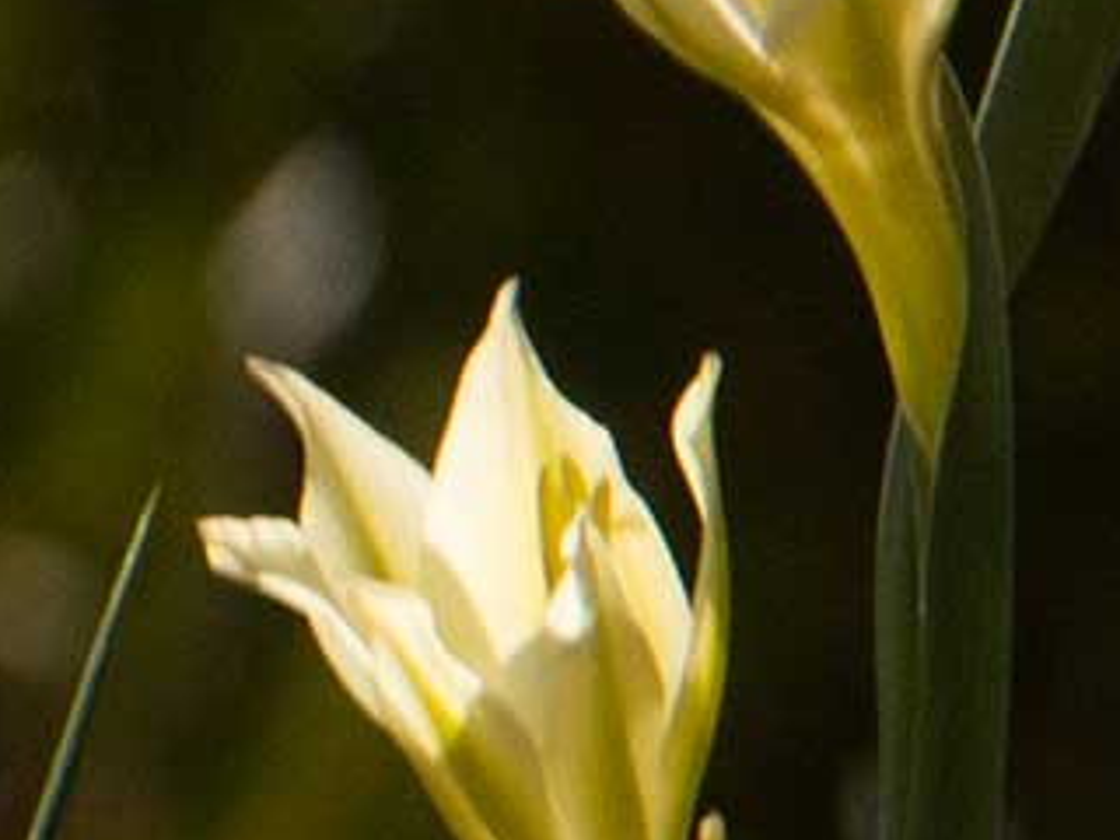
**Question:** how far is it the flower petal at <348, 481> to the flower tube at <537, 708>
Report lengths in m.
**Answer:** Approx. 0.016 m

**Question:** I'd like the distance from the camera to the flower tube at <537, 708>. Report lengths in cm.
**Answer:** Approx. 32.8 cm

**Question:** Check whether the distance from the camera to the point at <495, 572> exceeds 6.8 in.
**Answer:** Yes

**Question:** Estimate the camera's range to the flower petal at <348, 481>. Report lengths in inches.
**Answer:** Approx. 13.0 in

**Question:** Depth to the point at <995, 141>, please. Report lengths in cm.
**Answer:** Approx. 31.3 cm

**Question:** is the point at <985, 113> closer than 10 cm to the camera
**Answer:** No

